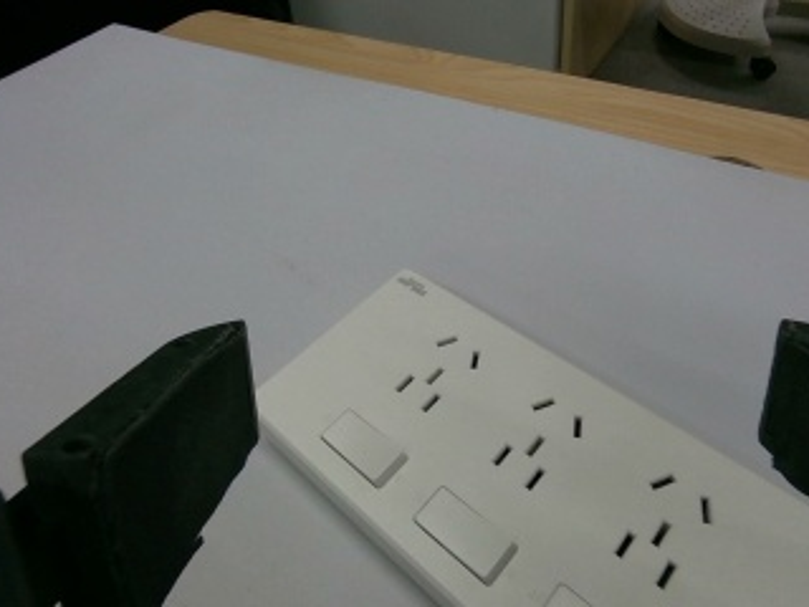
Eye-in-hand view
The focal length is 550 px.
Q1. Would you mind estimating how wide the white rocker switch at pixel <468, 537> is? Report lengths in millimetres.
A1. 13 mm

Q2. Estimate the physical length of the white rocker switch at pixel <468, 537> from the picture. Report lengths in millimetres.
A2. 28 mm

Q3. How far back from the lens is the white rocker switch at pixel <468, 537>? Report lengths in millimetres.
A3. 158 mm

